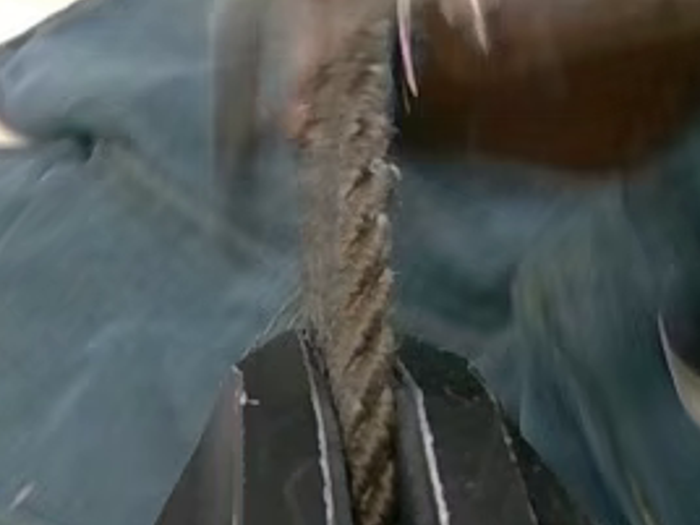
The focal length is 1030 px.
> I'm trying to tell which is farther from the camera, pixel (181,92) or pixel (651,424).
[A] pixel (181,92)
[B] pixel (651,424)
[A]
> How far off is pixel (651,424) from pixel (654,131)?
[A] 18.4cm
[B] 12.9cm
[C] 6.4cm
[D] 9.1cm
[C]
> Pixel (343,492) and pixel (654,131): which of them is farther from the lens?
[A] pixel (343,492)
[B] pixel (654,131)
[B]
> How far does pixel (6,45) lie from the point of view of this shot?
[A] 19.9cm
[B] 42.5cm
[B]
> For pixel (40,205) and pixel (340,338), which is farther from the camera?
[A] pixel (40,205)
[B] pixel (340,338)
[A]
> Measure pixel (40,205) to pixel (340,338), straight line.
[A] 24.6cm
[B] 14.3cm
[A]
